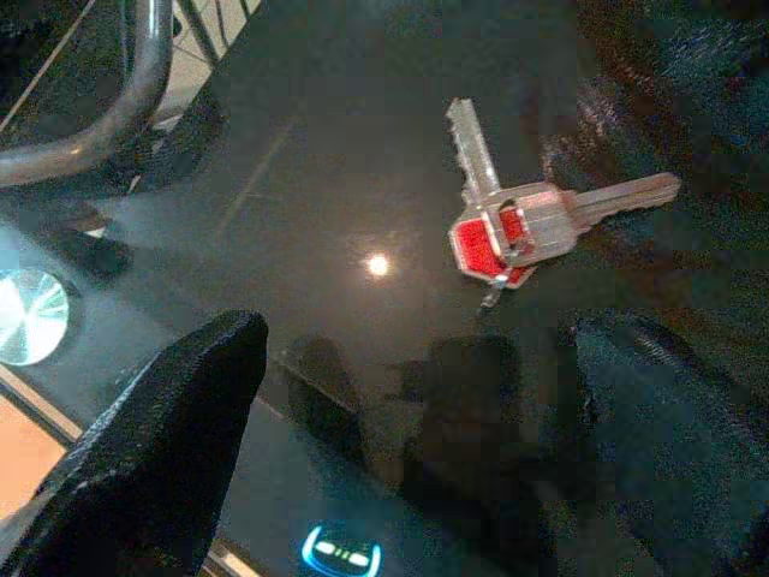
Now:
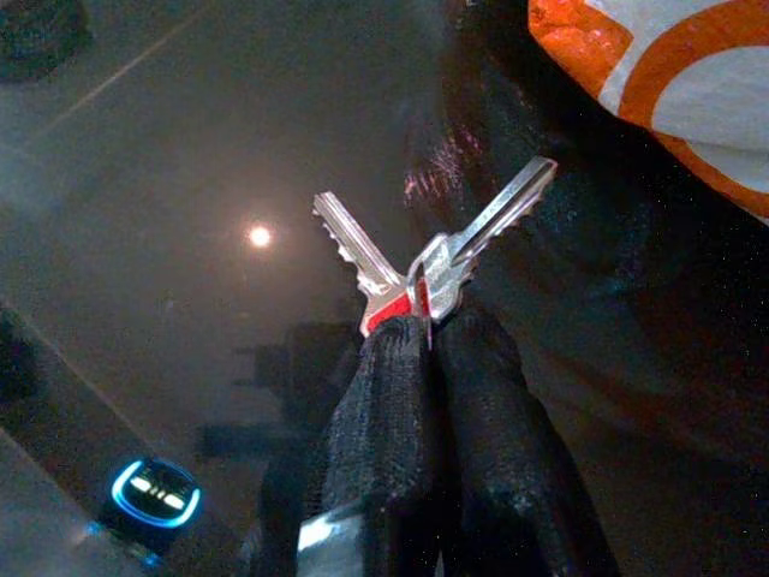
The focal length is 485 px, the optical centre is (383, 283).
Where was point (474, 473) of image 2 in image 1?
on the gripper
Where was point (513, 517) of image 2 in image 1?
on the gripper
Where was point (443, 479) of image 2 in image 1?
on the gripper
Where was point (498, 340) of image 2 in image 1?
on the gripper
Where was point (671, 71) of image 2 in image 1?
out of view
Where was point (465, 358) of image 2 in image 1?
on the gripper
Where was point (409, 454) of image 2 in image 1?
on the gripper
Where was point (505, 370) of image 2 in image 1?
on the gripper
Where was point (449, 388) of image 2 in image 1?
on the gripper
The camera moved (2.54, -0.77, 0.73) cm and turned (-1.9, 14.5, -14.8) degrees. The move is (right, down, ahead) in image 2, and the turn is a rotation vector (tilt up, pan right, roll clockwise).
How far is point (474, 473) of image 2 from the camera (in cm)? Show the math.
In image 1: it moves with the camera, so can't triangulate
Estimated depth ≈ 6.0 cm
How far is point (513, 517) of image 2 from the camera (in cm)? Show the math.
In image 1: it moves with the camera, so can't triangulate
Estimated depth ≈ 5.5 cm
